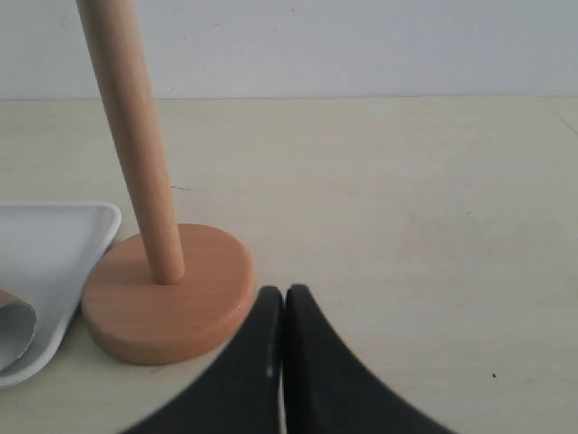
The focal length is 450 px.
Input: which is deeper the surface at (555, 401) or the surface at (150, 63)
Output: The surface at (150, 63)
Input: Please determine how far apart the surface at (225, 123) and the surface at (150, 63) are.
Output: 150 mm
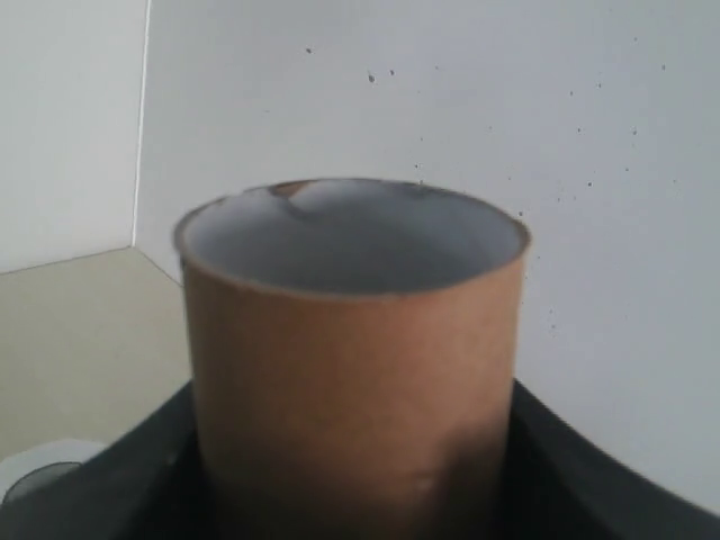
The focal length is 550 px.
Input: which is deeper the surface at (421, 50) or the surface at (317, 171)
Output: The surface at (317, 171)
Input: Please determine how far apart the surface at (216, 36) and the surface at (332, 511) are.
Output: 727 mm
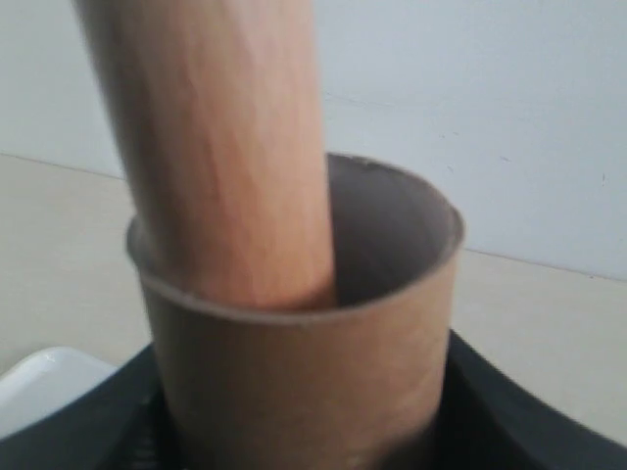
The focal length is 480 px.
Input: which is deeper the surface at (153, 166) or the surface at (87, 284)
Output: The surface at (87, 284)
Input: Please determine how far apart the surface at (192, 430) and the surface at (334, 23) are.
Output: 428 mm
